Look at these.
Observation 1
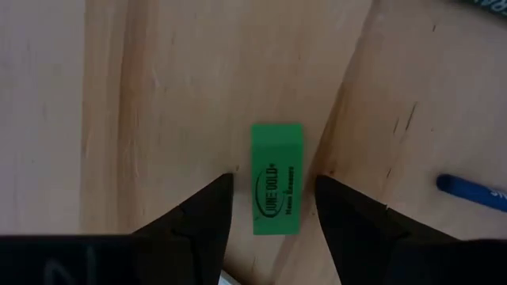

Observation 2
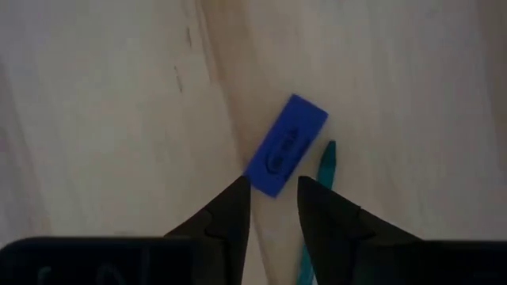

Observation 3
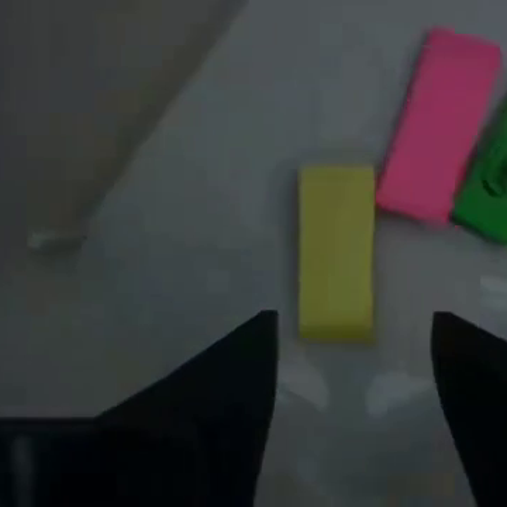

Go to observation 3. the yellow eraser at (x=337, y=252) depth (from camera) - 12.4 centimeters
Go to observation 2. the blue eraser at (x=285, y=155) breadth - 2.1 centimeters
